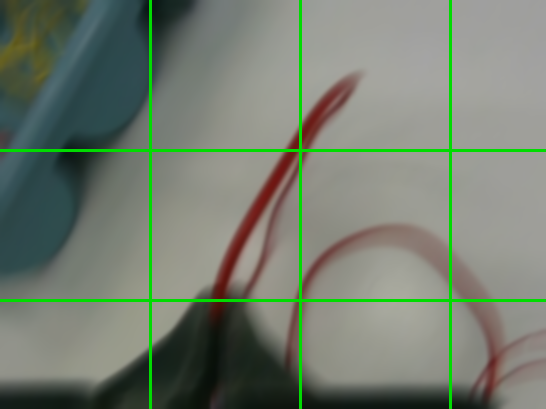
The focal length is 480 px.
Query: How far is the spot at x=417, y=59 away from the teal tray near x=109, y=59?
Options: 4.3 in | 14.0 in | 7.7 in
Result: 7.7 in
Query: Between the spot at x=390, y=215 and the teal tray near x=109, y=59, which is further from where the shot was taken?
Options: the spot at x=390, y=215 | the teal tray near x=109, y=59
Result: the teal tray near x=109, y=59
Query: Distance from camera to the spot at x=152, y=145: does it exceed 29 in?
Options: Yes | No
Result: No
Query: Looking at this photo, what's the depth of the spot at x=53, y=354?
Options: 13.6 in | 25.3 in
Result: 13.6 in
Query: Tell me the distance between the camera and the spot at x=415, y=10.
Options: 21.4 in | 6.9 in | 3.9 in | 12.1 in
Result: 12.1 in
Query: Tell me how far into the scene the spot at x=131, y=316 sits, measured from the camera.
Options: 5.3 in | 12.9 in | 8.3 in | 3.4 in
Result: 12.9 in
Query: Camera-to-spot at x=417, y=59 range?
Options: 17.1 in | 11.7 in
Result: 11.7 in
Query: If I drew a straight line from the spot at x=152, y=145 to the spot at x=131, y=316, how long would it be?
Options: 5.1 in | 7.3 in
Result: 5.1 in
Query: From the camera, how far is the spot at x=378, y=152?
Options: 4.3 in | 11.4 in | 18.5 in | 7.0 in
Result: 11.4 in
